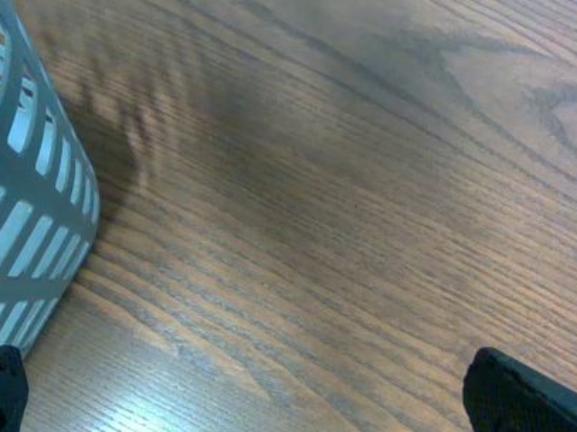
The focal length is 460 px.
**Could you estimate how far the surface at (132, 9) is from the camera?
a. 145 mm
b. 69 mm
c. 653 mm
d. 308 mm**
d. 308 mm

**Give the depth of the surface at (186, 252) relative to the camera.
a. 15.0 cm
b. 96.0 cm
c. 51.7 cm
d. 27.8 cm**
d. 27.8 cm

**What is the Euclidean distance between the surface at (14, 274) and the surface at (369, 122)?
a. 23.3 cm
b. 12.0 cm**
a. 23.3 cm

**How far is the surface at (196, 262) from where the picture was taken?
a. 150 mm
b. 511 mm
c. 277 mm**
c. 277 mm

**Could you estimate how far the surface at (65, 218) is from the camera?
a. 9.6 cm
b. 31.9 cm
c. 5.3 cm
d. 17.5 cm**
d. 17.5 cm

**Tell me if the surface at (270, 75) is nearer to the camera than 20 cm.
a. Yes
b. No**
b. No

